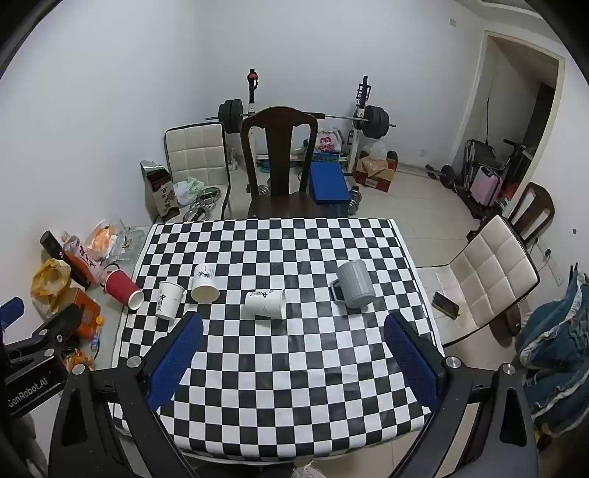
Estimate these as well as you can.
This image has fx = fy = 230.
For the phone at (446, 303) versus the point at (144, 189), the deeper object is the point at (144, 189).
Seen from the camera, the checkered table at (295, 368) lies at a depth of 45.5 centimetres.
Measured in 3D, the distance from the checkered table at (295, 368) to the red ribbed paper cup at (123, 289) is 48.4 centimetres.
